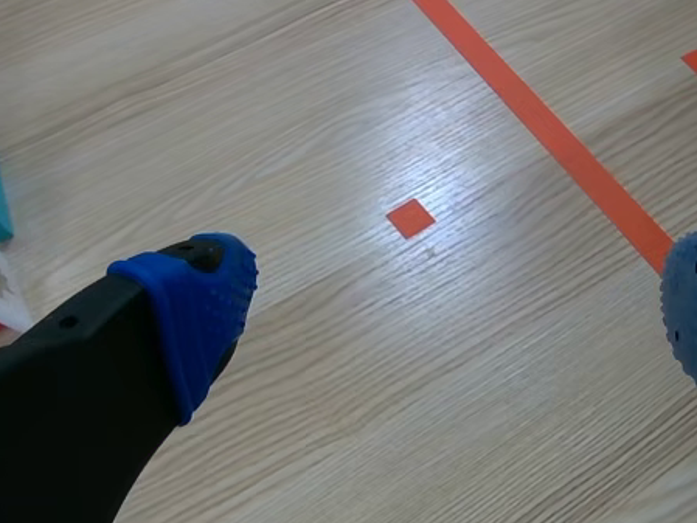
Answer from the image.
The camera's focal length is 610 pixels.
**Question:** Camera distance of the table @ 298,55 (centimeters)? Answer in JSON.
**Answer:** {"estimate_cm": 39.6}

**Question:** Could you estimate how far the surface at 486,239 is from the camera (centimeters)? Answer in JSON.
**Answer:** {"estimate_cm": 32.5}

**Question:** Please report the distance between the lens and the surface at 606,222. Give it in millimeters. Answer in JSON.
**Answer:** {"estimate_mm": 320}

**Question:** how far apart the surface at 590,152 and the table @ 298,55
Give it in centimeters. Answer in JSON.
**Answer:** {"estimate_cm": 19.5}

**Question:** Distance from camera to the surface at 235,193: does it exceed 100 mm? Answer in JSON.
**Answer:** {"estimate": true}

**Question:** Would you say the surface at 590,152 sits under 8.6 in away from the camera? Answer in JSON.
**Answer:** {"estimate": false}

